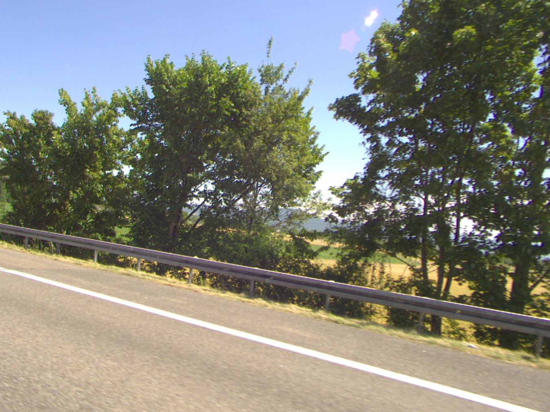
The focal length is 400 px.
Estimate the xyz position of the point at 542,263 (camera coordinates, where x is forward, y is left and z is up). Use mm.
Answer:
(10879, -6652, -1405)

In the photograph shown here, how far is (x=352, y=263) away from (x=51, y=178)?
1645 centimetres

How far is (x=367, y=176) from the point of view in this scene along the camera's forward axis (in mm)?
13309

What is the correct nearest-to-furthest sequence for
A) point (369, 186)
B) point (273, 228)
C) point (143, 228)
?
point (369, 186) → point (143, 228) → point (273, 228)

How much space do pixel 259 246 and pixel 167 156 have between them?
5.77 metres

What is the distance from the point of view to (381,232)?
482 inches

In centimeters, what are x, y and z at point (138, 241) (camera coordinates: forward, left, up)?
(1603, 558, -139)

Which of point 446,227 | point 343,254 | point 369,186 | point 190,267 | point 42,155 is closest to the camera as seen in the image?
point 190,267

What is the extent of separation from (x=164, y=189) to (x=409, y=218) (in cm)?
909

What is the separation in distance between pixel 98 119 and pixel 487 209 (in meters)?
17.8

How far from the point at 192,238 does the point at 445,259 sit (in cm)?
873

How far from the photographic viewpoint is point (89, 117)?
19.1 metres

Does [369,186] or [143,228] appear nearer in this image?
[369,186]

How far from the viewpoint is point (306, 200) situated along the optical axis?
50.3ft

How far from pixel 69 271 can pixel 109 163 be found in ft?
36.9

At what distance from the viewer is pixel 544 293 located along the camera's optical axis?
1132 cm

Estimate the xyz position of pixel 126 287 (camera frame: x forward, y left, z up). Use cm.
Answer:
(927, 355, -188)

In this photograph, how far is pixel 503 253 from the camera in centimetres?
1095

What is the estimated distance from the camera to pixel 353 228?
13.1m

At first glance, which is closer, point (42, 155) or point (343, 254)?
point (343, 254)

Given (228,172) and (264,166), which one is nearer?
(264,166)

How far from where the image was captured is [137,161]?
2075cm

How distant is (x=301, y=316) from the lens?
347 inches
